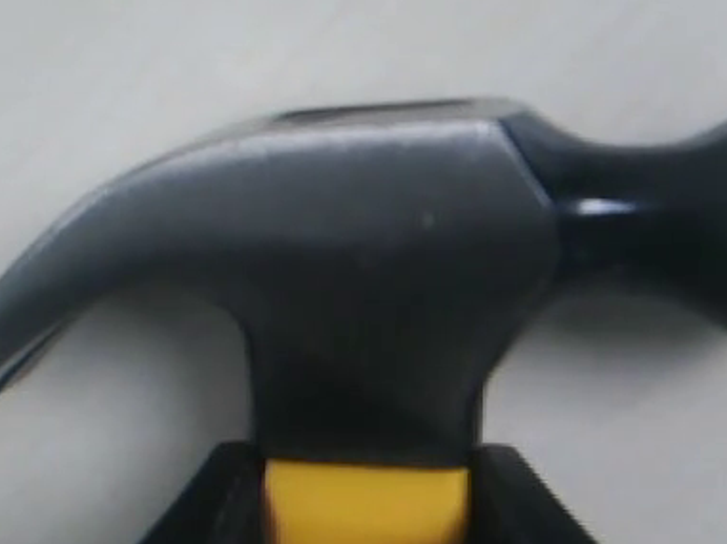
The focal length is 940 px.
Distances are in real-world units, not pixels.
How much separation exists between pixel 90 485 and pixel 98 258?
51mm

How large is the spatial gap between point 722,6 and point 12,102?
0.086m

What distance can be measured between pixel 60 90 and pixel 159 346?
0.116ft

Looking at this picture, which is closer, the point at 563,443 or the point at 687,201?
the point at 687,201

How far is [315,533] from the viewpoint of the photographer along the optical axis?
0.105 meters

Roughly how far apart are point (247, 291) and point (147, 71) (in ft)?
0.123

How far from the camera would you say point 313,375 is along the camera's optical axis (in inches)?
3.82

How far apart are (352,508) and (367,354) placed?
2.0 centimetres

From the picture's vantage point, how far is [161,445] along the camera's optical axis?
13.1cm

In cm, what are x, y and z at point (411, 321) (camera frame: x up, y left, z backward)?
(-0.5, -0.5, -9.2)

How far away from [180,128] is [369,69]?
2.5cm

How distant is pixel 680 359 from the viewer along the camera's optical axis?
0.379 feet

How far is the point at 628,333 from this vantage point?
0.115 meters

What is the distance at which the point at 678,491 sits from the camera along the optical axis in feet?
0.396

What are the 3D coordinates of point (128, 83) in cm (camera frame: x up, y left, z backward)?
(2.3, 2.9, -11.7)

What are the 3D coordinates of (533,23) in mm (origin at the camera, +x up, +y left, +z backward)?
(28, -19, -107)

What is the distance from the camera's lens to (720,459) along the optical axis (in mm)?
118

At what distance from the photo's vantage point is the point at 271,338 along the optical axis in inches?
3.78

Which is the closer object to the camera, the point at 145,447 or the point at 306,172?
the point at 306,172

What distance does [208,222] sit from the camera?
92mm
